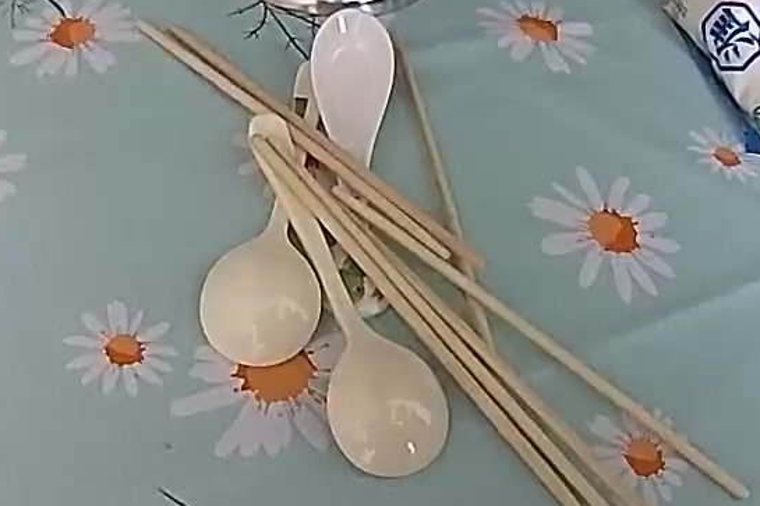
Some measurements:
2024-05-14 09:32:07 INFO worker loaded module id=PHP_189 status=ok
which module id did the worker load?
PHP_189
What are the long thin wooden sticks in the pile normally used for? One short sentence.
They're chopsticks, used for picking up food.
gripper aperture needed for the white spoon located at (356, 75), in mm? Digits only.
39
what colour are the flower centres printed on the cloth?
Orange
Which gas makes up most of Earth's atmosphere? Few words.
Nitrogen
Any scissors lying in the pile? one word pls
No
Calculate the distance from the white spoon located at (356, 75) to the daisy tablecloth located at (31, 41). [mm] Digits only.
159
